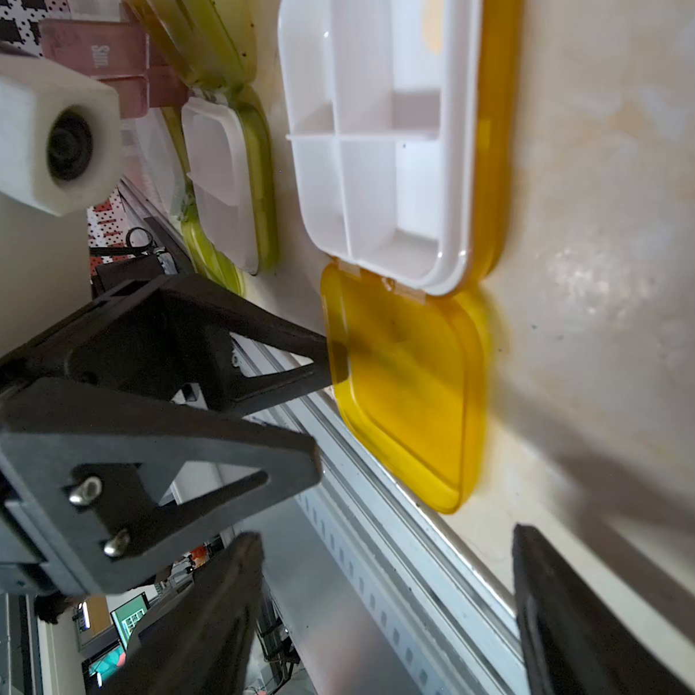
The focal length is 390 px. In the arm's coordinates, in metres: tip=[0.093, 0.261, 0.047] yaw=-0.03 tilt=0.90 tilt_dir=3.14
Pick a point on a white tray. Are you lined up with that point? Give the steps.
White tray: at (376, 78)
Going straight down, the gripper lands at: (491, 478)
Gap right in the picture ≈ -0.037 m
Gap up in the picture ≈ 0.098 m
Picture right, in the arm's axes = (cos(yaw), sin(yaw)) = (cos(-0.03), sin(-0.03)) = (1.000, -0.030)
Picture up, in the arm's axes = (-sin(yaw), cos(yaw)) = (0.030, 1.000)
Move = gap right × picture right + gap up × picture up = -0.037 × (1.000, -0.030) + 0.098 × (0.030, 1.000) = (-0.034, 0.099) m
Target = tip + move = (0.093, 0.261) + (-0.034, 0.099) = (0.059, 0.360) m
Distance to move = √((-0.034)² + 0.099²) = 0.105 m
Lined up (within 0.02 m)? 0.105 ≥ 0.02, so no
